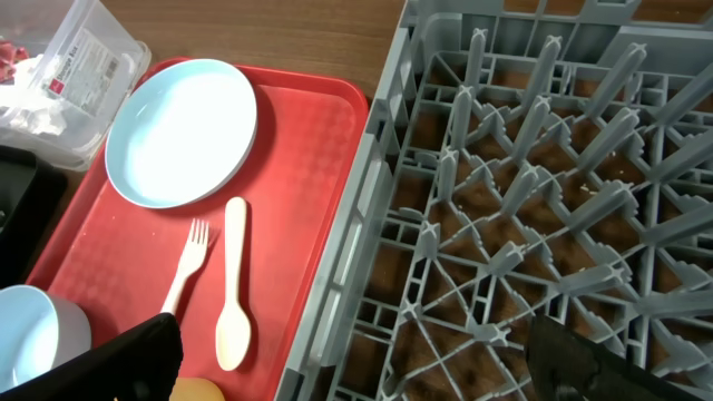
[request] Looking at the gripper, is the fork off to its left or its right?
[reply] left
[request] Give the along-axis distance from the fingertip plane to the fork. Report lengths in cm.
[reply] approximately 22.2 cm
